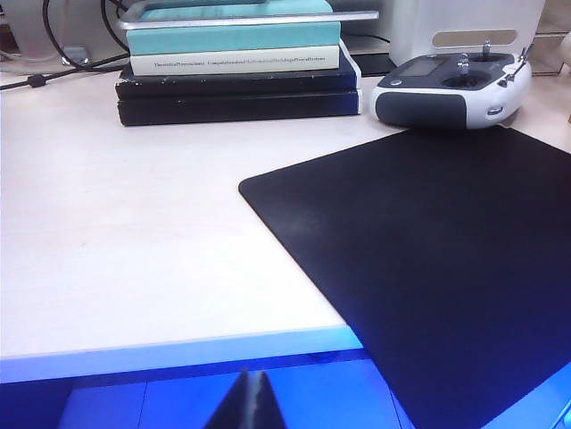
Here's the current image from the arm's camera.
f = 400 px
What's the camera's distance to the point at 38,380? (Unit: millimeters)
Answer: 248 millimeters
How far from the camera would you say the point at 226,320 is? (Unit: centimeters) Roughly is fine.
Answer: 26 centimeters
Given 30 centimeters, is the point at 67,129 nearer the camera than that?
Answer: no
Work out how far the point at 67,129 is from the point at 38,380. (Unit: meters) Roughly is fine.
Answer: 0.33 meters
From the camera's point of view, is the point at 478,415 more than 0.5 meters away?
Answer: no
